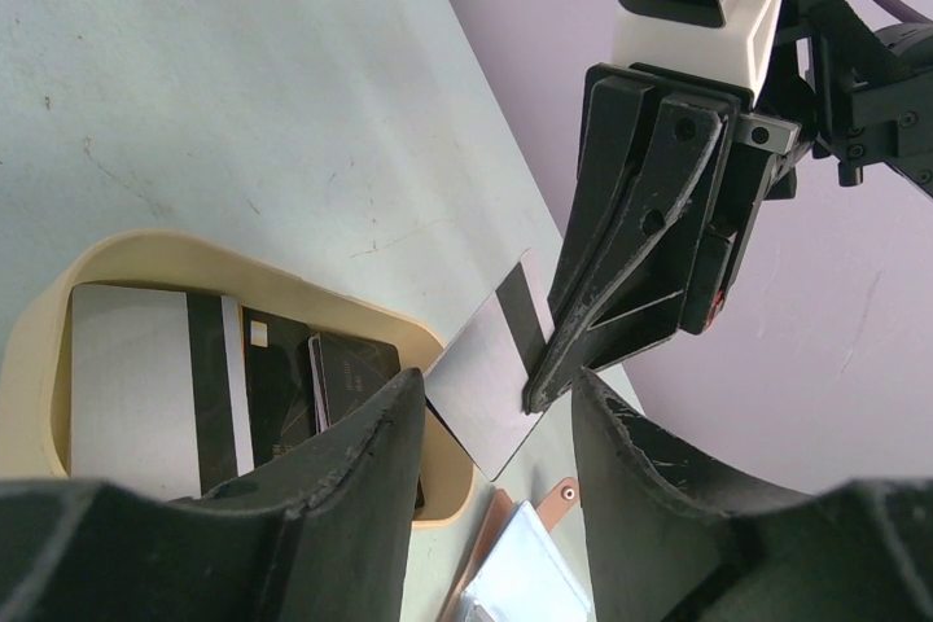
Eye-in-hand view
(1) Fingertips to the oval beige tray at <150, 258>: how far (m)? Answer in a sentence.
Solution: The gap between the jaw tips and the oval beige tray is about 0.133 m.
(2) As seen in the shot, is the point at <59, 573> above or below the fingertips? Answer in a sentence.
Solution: In the shot, the point at <59, 573> is below the fingertips.
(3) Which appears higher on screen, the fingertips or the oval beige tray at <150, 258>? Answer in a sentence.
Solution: The oval beige tray at <150, 258> is higher in the picture.
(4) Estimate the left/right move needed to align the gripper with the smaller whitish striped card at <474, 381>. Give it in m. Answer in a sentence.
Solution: The left/right gap between the gripper fingers and the smaller whitish striped card at <474, 381> measures 0.007 m to the left.
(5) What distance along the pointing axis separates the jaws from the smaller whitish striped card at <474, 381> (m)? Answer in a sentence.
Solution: In the pointing direction, the distance still to close between the jaws and the smaller whitish striped card at <474, 381> is 0.016 m.
